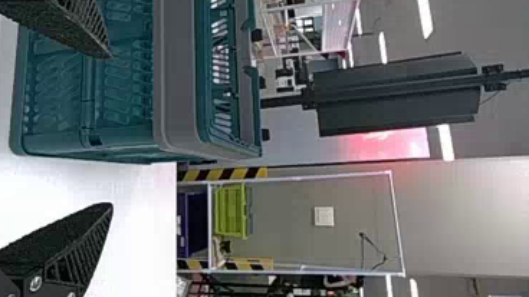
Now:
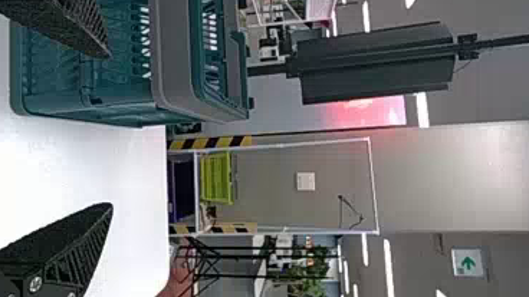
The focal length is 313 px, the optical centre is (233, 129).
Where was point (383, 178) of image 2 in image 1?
[407, 215]
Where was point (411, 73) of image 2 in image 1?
[434, 105]
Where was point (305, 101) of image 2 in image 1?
[322, 133]
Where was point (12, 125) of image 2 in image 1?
[11, 165]
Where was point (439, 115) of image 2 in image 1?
[465, 148]
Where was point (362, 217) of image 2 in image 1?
[386, 257]
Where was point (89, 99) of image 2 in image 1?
[89, 140]
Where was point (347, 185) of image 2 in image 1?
[368, 222]
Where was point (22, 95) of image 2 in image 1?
[22, 135]
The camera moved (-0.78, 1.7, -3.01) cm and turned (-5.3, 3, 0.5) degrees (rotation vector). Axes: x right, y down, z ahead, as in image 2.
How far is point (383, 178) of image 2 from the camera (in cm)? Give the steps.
Same point in image 1: (407, 215)
Lens distortion: small
With the camera's turn undone = (407, 215) rotated by (5.3, -3, -0.5) degrees = (383, 181)
Parallax in y = 181 − 178 = 3 px, too small to triangulate
Estimated depth ≈ 216.0 cm
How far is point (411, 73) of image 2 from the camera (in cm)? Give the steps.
Same point in image 1: (434, 105)
Lens distortion: small
With the camera's turn undone = (434, 105) rotated by (5.3, -3, -0.5) degrees = (413, 75)
Parallax in x = 413 − 411 = 2 px, too small to triangulate
Estimated depth ≈ 153.7 cm
